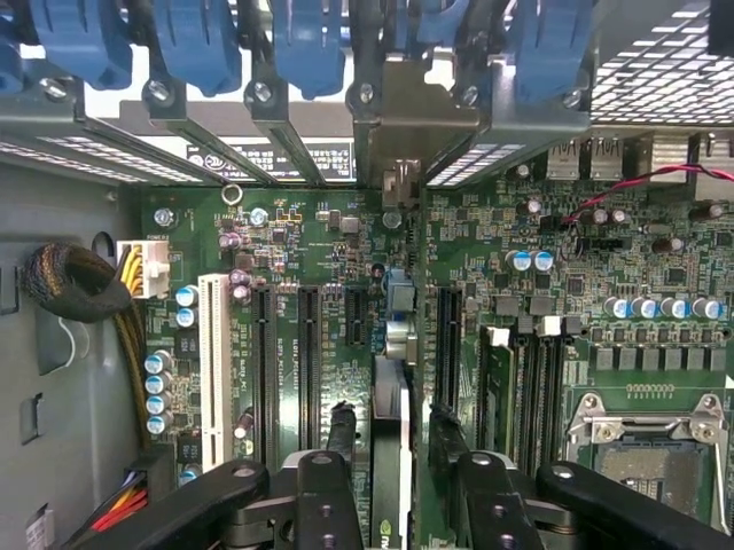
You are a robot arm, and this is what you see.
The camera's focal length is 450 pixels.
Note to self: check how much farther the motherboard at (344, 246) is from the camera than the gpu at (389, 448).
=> Something like 6.9 cm.
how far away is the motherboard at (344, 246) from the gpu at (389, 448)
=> My estimate is 9.5 cm.
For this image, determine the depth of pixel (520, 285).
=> 20.2 cm or so.
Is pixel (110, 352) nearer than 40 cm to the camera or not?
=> Yes.
